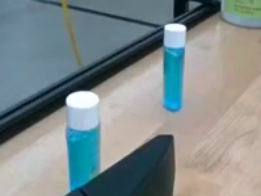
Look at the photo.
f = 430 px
| foreground pick, the tubes @ (175, 68) vs pixel (155, 15) | The tubes @ (175, 68) |
| distance camera to pixel (28, 17) | 336 centimetres |
| d(the tubes @ (175, 68), pixel (159, 47)) | 17 centimetres |
| pixel (25, 112) distance to camera | 46 centimetres |
